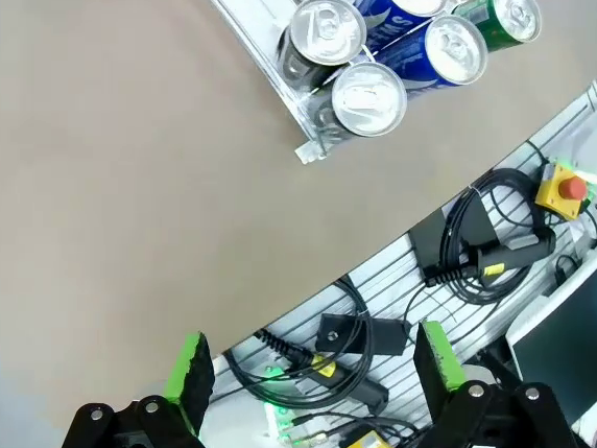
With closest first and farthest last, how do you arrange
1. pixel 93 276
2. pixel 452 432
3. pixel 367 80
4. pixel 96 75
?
pixel 452 432 → pixel 367 80 → pixel 96 75 → pixel 93 276

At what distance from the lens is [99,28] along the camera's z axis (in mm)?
312

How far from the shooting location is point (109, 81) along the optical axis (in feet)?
1.07

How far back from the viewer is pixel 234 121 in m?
0.35

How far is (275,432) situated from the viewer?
1.669ft

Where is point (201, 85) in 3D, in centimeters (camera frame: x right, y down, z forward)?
(-9.3, -13.5, 34.3)

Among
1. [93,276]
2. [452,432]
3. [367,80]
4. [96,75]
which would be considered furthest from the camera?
[93,276]

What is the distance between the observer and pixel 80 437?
79mm

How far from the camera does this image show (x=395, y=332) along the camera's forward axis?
0.58m

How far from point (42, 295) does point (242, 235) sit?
0.25 meters

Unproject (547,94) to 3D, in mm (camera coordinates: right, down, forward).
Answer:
(325, -169, 397)

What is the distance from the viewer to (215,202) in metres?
0.37

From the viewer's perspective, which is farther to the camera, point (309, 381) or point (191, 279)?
point (309, 381)

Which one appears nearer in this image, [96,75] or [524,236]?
[96,75]

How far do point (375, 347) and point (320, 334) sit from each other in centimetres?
9.3

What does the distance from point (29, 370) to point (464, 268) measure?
64.5 cm

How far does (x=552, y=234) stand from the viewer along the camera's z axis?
1.793ft

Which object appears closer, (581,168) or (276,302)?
(276,302)

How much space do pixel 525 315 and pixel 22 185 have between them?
0.79 meters

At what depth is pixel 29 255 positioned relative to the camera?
0.35 metres

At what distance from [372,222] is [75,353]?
38.2 centimetres

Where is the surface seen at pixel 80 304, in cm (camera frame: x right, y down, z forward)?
(-24.6, 9.0, 37.1)

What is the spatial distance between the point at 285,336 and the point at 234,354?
85mm
